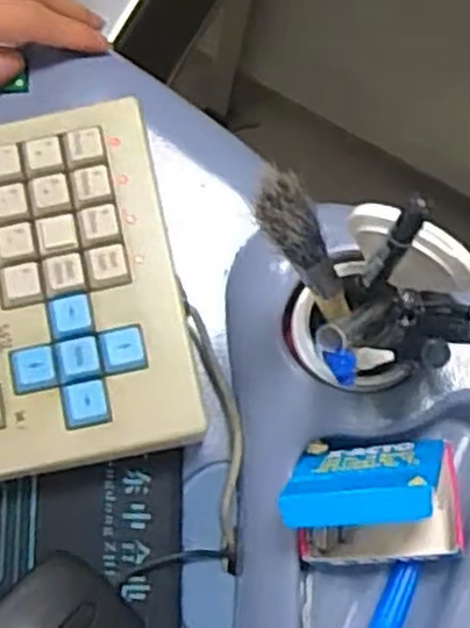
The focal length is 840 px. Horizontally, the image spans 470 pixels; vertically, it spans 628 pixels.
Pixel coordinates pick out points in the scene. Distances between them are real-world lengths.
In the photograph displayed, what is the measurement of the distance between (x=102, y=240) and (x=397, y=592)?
7.22 inches

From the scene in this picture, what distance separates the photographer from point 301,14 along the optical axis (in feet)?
2.897

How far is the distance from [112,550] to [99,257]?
12.6 cm

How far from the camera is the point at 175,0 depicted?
79.7 centimetres

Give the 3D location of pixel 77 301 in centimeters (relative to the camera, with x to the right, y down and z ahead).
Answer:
(-6.7, -0.5, 35.1)

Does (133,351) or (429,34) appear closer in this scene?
(133,351)

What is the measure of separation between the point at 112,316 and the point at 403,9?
1.984 feet

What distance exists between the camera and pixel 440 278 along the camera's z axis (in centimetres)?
32.0

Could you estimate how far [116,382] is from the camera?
34.9 cm

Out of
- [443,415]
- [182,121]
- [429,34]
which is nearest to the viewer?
[443,415]

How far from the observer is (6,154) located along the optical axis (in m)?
0.370

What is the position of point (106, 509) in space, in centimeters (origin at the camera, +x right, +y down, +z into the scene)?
(-5.6, 8.6, 36.5)

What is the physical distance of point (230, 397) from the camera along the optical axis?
37.0 centimetres

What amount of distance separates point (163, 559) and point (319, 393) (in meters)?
0.098

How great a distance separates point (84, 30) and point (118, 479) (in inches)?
8.68

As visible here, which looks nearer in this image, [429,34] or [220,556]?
[220,556]

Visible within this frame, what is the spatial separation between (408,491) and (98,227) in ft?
0.548

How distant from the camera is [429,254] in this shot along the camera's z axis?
1.010 ft

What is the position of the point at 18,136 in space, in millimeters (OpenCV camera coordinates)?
(-98, -80, 373)

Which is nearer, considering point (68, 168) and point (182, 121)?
point (68, 168)

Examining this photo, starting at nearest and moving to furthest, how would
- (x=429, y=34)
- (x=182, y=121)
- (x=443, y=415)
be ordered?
(x=443, y=415)
(x=182, y=121)
(x=429, y=34)

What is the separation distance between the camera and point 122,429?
342 millimetres

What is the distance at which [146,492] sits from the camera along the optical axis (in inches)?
14.49
